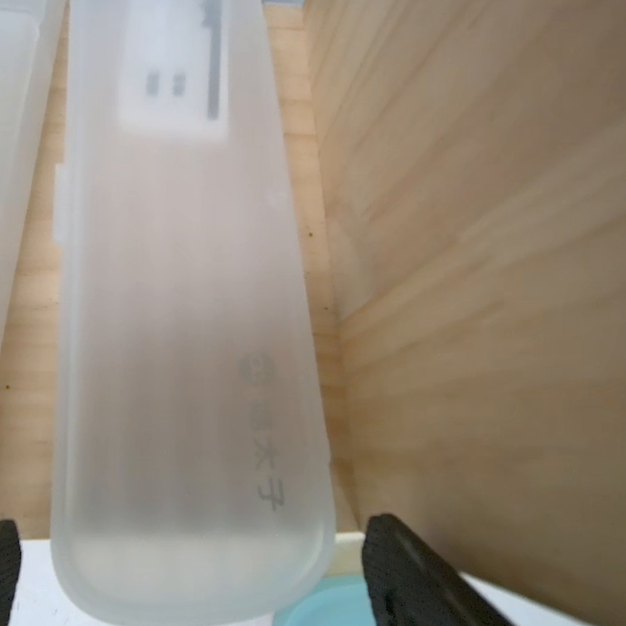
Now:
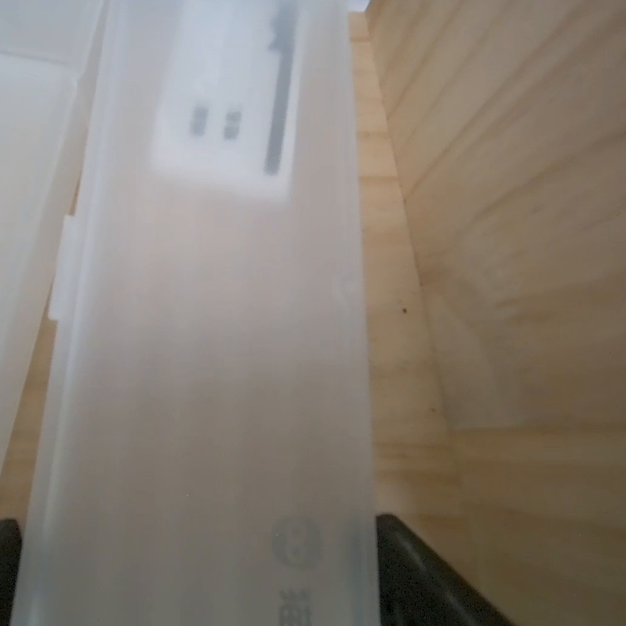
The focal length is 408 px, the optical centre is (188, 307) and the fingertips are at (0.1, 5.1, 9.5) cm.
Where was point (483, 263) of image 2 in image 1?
[357, 185]
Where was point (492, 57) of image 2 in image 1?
[363, 32]
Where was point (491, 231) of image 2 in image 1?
[361, 161]
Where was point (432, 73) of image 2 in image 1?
[335, 50]
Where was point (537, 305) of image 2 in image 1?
[380, 205]
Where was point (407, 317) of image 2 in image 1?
[312, 239]
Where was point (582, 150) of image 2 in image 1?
[400, 86]
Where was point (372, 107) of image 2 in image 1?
[301, 81]
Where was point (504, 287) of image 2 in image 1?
[366, 198]
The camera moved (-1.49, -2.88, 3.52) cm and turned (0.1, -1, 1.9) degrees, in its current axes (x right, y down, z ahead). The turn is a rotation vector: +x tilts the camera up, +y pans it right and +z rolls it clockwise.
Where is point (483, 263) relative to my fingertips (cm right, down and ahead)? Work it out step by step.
In image 1: (357, 185)
Lens distortion: small
Corrected for the turn = (357, 185) rotated by (-0.1, 1, -1.9) degrees = (361, 179)
Parallax in x = 361 - 483 = -122 px
Pixels from centre = 361 - 188 = 173 px
Depth = (focal length × move right - pixels from centre × move ahead) / parallax = (408 × (-1.49) - 173 × 3.52) / (-122) = (-607.92 - 608.96) / (-122) = -1216.88 / (-122) = 10.0 cm
Right of the camera = (x - centre x) × depth / focal length = (483 - 188) × 10.0 / 408 = 7.2 cm
Down from the camera = (y - centre y) × depth / focal length = (263 - 307) × 10.0 / 408 = -1.1 cm
Offset = (right, down, depth) - fingertips = (7.2, -1.1, 10.0) - (0.1, 5.1, 9.5) = (7.1, -6.2, 0.5) cm
Would closing now pinch that exact spot? no
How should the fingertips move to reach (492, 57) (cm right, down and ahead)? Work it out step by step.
In image 1: (363, 32)
Lens distortion: small
Corrected for the turn = (363, 32) rotated by (-0.1, 1, -1.9) degrees = (362, 25)
Parallax in x = 362 - 492 = -130 px
Pixels from centre = 362 - 188 = 174 px
Depth = (focal length × move right - pixels from centre × move ahead) / parallax = (408 × (-1.49) - 174 × 3.52) / (-130) = (-607.92 - 612.48) / (-130) = -1220.4 / (-130) = 9.4 cm
Right of the camera ≈ 7.0 cm
Down from the camera ≈ -5.4 cm
Offset = (right, down, depth) - fingertips = (7.0, -5.4, 9.4) - (0.1, 5.1, 9.5) = (6.9, -10.5, -0.1) cm
Would closing now pinch that exact spot? no
